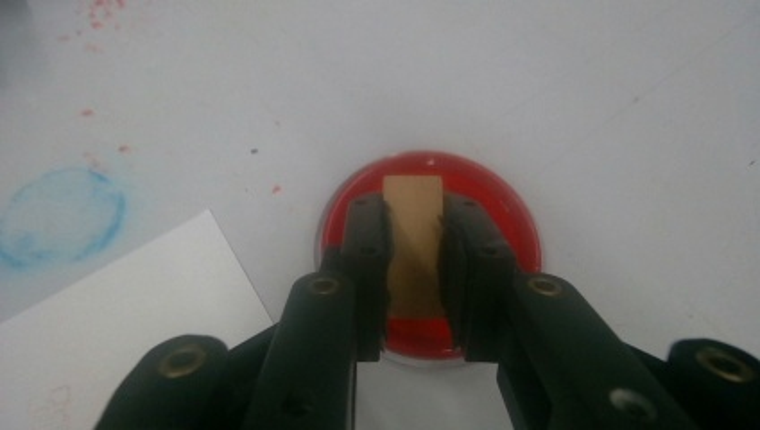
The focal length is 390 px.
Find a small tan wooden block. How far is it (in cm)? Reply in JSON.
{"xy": [413, 192], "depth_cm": 10.3}
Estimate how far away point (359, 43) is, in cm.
19.6
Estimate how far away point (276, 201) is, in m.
0.158
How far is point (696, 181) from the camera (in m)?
0.164
